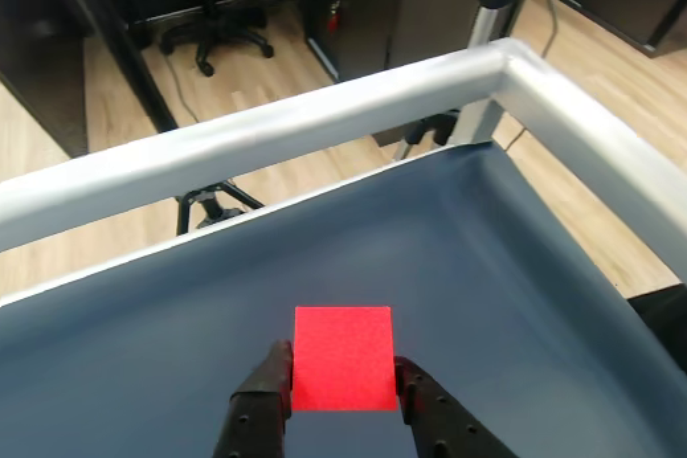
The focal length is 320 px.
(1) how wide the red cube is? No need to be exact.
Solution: Something like 0.04m.
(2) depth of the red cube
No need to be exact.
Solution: 0.12m.
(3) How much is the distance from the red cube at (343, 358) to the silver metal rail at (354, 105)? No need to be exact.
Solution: Roughly 0.18m.
